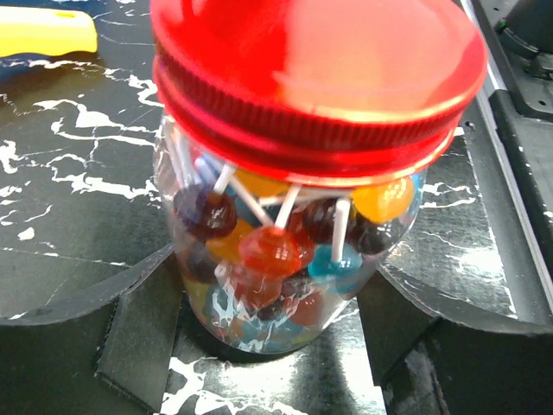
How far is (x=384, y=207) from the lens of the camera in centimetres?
7.7

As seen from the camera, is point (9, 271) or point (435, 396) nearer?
point (435, 396)

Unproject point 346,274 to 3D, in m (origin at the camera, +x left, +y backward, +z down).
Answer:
(-0.019, -0.093, 0.018)

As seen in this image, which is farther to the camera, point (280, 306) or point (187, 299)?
point (187, 299)

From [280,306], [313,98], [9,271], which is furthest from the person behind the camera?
[9,271]

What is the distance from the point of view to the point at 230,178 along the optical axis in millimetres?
72

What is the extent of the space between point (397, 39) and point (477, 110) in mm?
285

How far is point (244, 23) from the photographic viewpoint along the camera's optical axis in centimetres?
6.2

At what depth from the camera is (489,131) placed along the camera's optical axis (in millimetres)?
282

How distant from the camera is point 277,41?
6.0 cm

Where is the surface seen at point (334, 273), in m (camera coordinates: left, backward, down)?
(-0.015, -0.090, 0.017)

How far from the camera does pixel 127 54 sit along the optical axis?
0.241m

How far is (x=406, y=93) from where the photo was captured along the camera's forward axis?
5.7cm

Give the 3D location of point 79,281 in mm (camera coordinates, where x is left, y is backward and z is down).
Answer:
(93, -156, 33)

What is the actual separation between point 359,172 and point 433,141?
0.051 feet

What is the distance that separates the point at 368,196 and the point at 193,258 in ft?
0.175

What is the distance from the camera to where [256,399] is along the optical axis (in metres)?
0.143

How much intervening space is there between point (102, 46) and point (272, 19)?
233 mm

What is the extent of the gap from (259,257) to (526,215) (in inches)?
9.09

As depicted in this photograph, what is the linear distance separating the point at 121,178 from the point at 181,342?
0.097 meters

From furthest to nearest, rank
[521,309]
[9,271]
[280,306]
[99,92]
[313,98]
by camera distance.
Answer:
[99,92] > [521,309] > [9,271] > [280,306] > [313,98]

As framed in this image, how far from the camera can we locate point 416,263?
7.41 inches

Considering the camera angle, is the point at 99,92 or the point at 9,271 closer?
the point at 9,271
